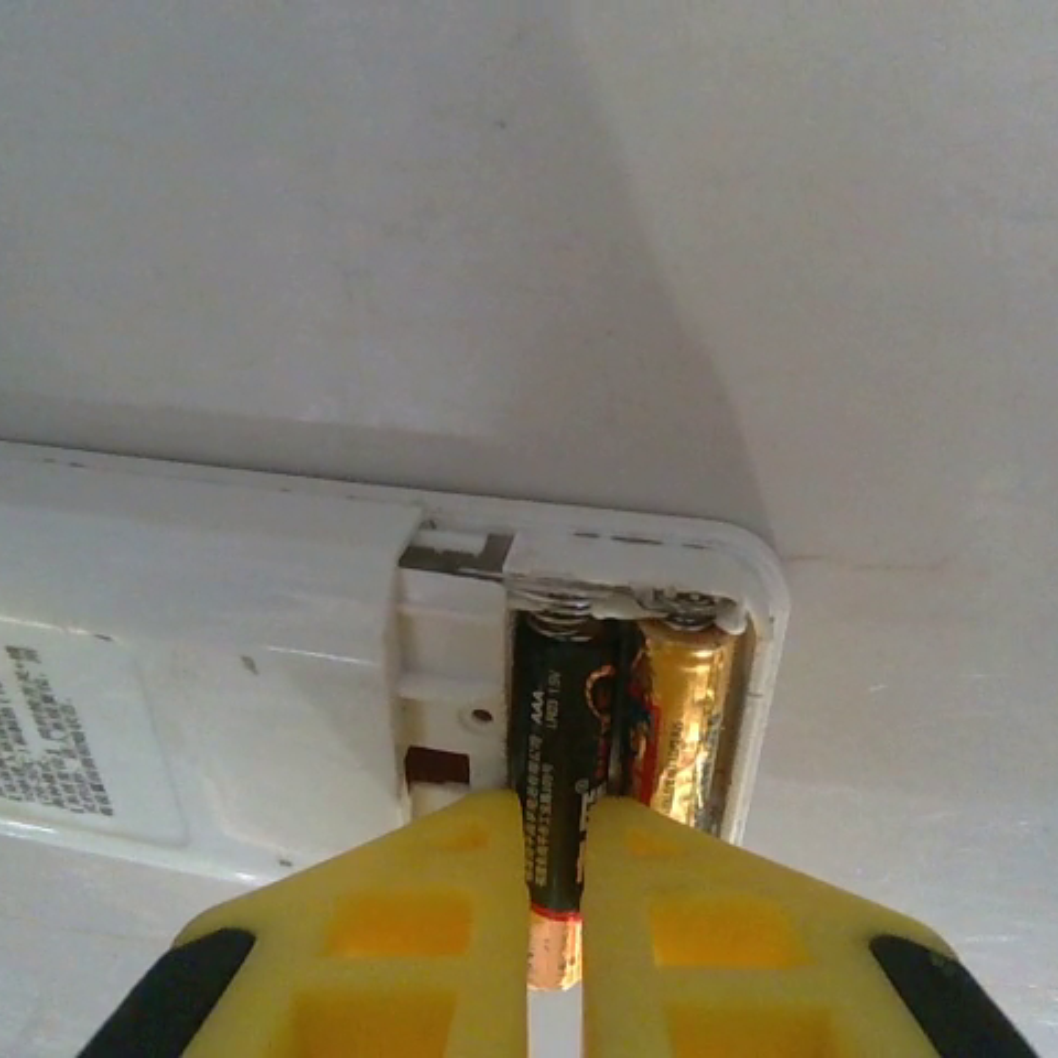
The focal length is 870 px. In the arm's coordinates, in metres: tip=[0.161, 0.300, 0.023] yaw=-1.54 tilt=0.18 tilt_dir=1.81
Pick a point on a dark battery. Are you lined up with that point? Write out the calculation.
Dark battery: pixel (565, 649)
Going straight down, the gripper lands at: (580, 754)
Offset right in the image ≈ 0.000 m
Offset up in the image ≈ 0.026 m
Image right, in the arm's axes = (cos(yaw), sin(yaw)) = (cos(-1.54), sin(-1.54)) = (0.031, -1.000)
Image up, in the arm's axes = (-sin(yaw), cos(yaw)) = (1.000, 0.031)
Move = offset right × image right + offset up × image up = 0.000 × (0.031, -1.000) + 0.026 × (1.000, 0.031) = (0.026, 0.001) m
New position = tip + move = (0.161, 0.300) + (0.026, 0.001) = (0.187, 0.301) m
Distance to move = √(0.026² + 0.001²) = 0.026 m
Lined up (within 0.02 m)? 0.026 ≥ 0.02, so no
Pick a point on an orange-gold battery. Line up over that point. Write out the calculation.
Orange-gold battery: pixel (682, 666)
Going straight down, the gripper lands at: (580, 754)
Offset right in the image ≈ 0.011 m
Offset up in the image ≈ 0.026 m
Image right, in the arm's axes = (cos(yaw), sin(yaw)) = (cos(-1.54), sin(-1.54)) = (0.031, -1.000)
Image up, in the arm's axes = (-sin(yaw), cos(yaw)) = (1.000, 0.031)
Move = offset right × image right + offset up × image up = 0.011 × (0.031, -1.000) + 0.026 × (1.000, 0.031) = (0.026, -0.010) m
New position = tip + move = (0.161, 0.300) + (0.026, -0.010) = (0.187, 0.290) m
Distance to move = √(0.026² + (-0.010)²) = 0.028 m
Lined up before moving (within 0.02 m)? 0.028 ≥ 0.02, so no
